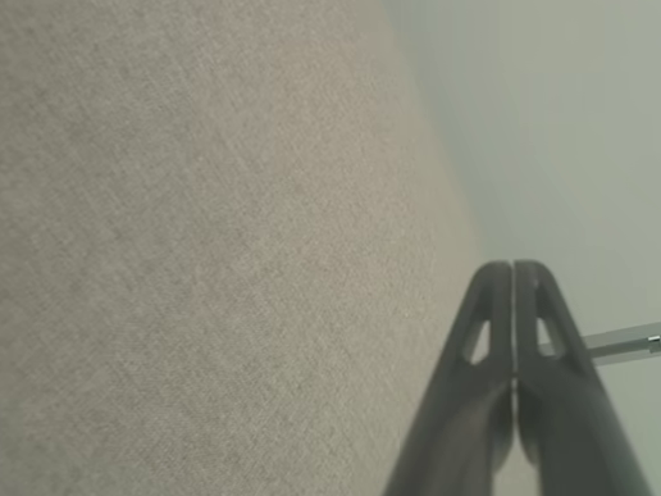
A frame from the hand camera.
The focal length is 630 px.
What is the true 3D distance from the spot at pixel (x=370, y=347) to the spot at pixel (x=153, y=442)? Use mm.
It comes to 113 mm.
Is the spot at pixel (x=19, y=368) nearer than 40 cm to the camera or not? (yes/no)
Yes
